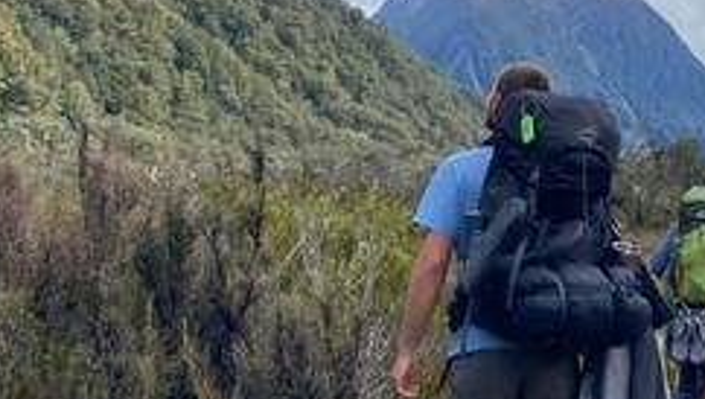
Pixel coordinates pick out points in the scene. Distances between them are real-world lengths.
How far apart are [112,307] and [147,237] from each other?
545 mm

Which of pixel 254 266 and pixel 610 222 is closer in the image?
pixel 610 222

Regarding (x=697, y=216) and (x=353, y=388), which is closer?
(x=353, y=388)

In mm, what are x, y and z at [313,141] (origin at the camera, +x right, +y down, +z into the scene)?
(-2467, -3682, 77992)

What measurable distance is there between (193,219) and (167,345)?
83 cm

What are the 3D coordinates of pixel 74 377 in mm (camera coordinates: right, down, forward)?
(-1031, 663, 4505)

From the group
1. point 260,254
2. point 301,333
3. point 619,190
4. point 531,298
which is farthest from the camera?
point 619,190

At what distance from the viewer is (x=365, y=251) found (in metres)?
6.14

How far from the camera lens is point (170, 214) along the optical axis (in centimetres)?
559

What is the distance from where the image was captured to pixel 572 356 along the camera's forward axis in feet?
11.8

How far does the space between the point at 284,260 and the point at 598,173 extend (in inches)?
98.3

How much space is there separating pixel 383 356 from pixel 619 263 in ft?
4.73

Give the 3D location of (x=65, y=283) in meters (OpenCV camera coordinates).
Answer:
(-1.25, 0.38, 5.35)

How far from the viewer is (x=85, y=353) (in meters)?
4.60

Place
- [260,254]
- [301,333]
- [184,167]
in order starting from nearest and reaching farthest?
[301,333], [260,254], [184,167]

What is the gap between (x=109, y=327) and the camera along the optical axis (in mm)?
4940

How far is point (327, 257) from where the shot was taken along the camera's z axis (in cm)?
610

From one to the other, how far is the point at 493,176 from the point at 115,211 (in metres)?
2.65

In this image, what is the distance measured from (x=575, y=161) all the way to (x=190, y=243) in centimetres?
246

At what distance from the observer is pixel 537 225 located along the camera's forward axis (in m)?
3.46

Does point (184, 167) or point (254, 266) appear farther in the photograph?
point (184, 167)

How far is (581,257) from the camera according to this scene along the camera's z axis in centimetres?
347

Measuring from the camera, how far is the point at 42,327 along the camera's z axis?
5.05 m
